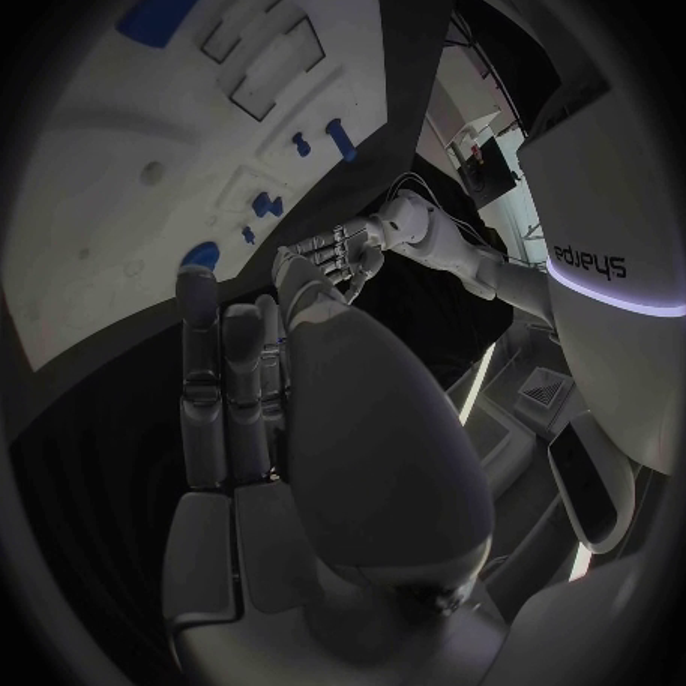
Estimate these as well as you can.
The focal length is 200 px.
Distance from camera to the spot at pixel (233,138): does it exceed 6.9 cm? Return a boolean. true
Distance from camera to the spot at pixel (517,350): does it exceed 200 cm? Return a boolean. true
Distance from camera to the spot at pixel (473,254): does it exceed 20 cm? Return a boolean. true
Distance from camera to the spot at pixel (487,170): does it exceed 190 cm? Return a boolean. false
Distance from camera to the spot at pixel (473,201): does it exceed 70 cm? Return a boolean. true
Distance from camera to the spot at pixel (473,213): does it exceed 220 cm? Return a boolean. false
